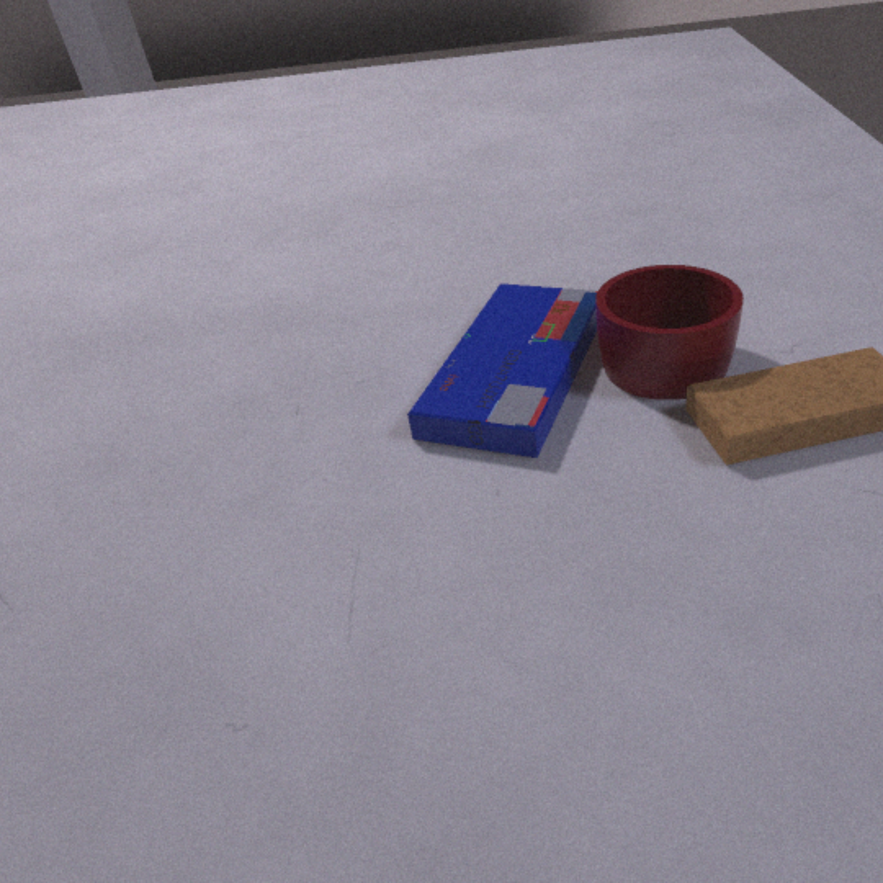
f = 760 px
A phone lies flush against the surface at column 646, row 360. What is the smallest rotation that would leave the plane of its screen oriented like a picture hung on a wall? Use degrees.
4 degrees
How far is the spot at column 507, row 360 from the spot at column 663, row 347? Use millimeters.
56 mm
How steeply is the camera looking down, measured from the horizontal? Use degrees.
38 degrees
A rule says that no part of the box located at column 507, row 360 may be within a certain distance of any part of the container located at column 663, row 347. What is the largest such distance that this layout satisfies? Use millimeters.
6 mm
